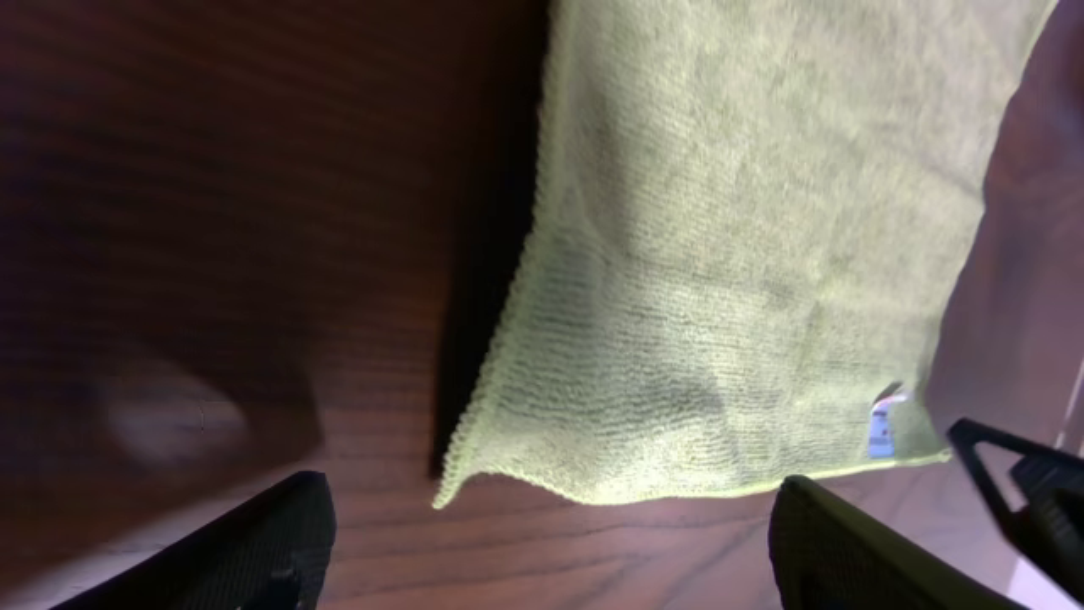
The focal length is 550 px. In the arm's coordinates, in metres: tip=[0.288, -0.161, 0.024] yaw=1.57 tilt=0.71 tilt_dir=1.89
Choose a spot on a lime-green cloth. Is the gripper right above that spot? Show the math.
Lime-green cloth: pixel (769, 127)
Spot straight below the gripper: (474, 451)
Gap right in the picture: about 0.107 m
Gap up in the picture: about 0.068 m
Picture right, in the arm's axes = (cos(yaw), sin(yaw)) = (cos(1.57), sin(1.57)) = (0.001, 1.000)
Picture up, in the arm's axes = (-sin(yaw), cos(yaw)) = (-1.000, 0.001)
Move = gap right * picture right + gap up * picture up = 0.107 * (0.001, 1.000) + 0.068 * (-1.000, 0.001) = (-0.068, 0.107) m
New position = tip + move = (0.288, -0.161) + (-0.068, 0.107) = (0.220, -0.054) m
Length of the move = sqrt((-0.068)^2 + 0.107^2) = 0.127 m
Lined up (within 0.02 m)? 0.127 >= 0.02, so no
